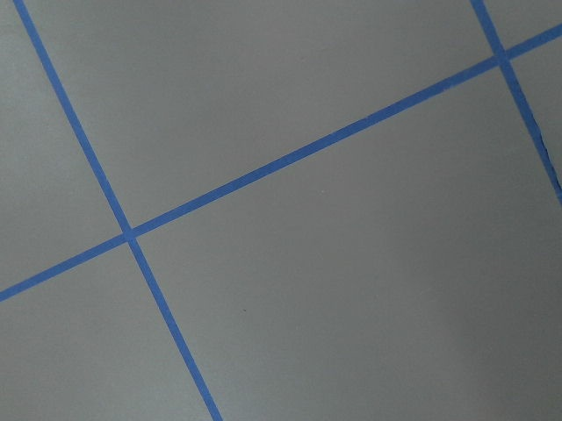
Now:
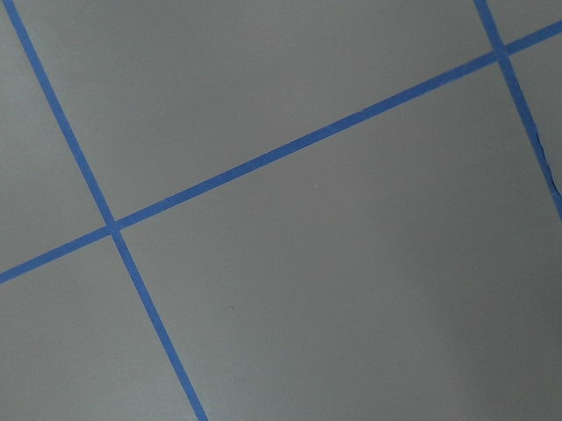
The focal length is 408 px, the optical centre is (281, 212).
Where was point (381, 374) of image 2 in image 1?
[392, 374]
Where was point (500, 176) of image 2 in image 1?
[504, 178]
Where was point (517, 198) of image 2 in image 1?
[522, 199]
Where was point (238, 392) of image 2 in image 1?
[252, 393]
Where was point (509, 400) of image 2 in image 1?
[520, 399]
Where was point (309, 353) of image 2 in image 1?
[321, 354]
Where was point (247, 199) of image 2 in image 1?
[257, 205]
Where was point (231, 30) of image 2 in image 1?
[239, 43]
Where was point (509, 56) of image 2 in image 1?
[510, 60]
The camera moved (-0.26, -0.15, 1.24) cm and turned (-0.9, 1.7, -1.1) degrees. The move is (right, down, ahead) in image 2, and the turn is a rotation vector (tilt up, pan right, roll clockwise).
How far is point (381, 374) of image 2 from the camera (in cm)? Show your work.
In image 1: (392, 374)
Lens distortion: small
Corrected for the turn = (392, 374) rotated by (0.9, -1.7, 1.1) degrees = (375, 367)
Parallax in y = 367 - 374 = -7 px, too small to triangulate
Estimated depth ≈ 40.7 cm
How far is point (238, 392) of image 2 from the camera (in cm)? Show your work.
In image 1: (252, 393)
Lens distortion: small
Corrected for the turn = (252, 393) rotated by (0.9, -1.7, 1.1) degrees = (237, 385)
Parallax in y = 385 - 392 = -7 px, too small to triangulate
Estimated depth ≈ 42.1 cm
